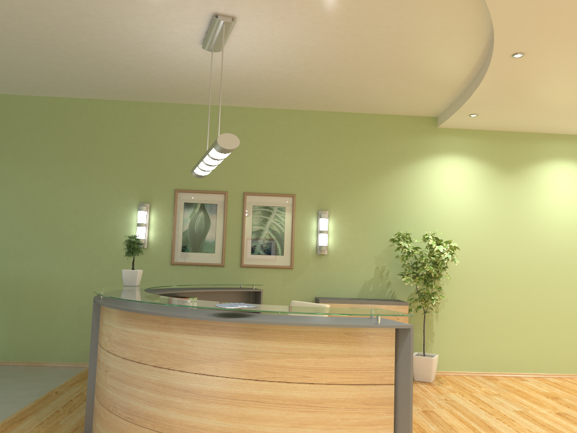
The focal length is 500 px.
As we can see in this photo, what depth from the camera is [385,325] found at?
287 centimetres

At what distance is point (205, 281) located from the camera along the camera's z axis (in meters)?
6.55

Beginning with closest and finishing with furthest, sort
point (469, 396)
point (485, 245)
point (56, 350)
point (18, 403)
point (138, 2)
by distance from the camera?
point (138, 2) → point (18, 403) → point (469, 396) → point (56, 350) → point (485, 245)

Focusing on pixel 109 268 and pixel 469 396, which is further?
pixel 109 268

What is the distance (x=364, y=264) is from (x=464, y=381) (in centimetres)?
192

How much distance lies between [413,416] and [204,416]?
257cm

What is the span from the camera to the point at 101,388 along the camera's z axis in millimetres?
3671

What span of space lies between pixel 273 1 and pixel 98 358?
10.3ft

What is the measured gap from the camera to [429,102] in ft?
20.9

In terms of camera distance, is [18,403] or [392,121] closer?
[18,403]

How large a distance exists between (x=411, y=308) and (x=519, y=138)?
2827 mm

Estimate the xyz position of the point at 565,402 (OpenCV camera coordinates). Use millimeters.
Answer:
(3017, 2029, 5444)

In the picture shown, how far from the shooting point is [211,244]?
6.60m

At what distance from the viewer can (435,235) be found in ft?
22.3

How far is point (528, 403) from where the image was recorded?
537 centimetres

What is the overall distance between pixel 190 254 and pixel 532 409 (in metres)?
4.32

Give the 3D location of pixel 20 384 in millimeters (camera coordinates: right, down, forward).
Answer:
(-2907, 1819, 5421)

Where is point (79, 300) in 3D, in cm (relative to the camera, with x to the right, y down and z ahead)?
(-270, 109, 644)

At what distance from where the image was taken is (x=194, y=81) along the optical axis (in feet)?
19.3

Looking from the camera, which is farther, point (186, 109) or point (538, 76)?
point (186, 109)

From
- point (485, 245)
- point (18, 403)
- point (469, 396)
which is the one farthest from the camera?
point (485, 245)

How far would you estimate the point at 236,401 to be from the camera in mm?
2914

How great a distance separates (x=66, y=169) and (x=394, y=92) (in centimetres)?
432
